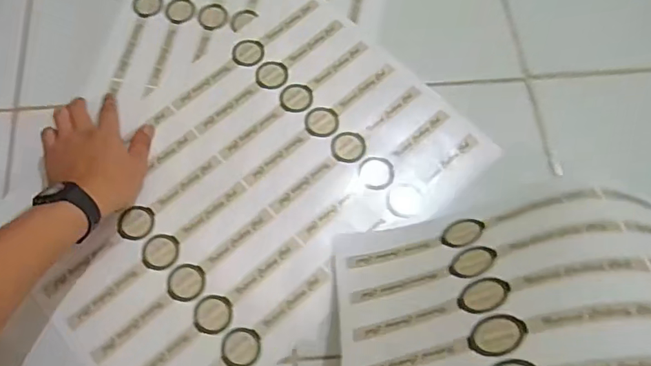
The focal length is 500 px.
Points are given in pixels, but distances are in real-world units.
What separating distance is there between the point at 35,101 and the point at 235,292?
0.33 meters

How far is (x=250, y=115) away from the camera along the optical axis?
1.882 ft

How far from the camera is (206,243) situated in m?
0.51

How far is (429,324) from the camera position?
418mm

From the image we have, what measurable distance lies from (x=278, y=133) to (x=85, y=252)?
24.5cm

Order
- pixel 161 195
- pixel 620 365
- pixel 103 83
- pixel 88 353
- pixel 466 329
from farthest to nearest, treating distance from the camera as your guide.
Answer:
pixel 103 83 → pixel 161 195 → pixel 88 353 → pixel 466 329 → pixel 620 365

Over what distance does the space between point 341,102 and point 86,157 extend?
0.948 feet

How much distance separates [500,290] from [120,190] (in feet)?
1.18

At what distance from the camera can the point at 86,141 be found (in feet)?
1.56

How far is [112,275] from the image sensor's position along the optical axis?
48.3cm

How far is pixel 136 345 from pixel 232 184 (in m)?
0.20

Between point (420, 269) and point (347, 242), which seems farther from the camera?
point (347, 242)

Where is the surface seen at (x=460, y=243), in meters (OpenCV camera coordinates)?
(0.123, 0.056, 0.482)

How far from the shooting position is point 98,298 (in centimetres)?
47.4

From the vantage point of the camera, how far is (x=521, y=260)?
0.42 meters

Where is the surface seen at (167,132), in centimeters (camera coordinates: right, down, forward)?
(-17.9, -5.7, 55.1)

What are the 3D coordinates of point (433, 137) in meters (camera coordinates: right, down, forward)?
(0.118, -0.051, 0.589)

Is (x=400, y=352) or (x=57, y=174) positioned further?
(x=57, y=174)

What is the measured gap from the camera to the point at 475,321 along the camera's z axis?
39.5 cm

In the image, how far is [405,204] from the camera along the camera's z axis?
0.54m

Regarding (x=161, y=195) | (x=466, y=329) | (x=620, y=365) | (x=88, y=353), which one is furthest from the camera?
(x=161, y=195)

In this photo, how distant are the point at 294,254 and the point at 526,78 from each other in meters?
0.35
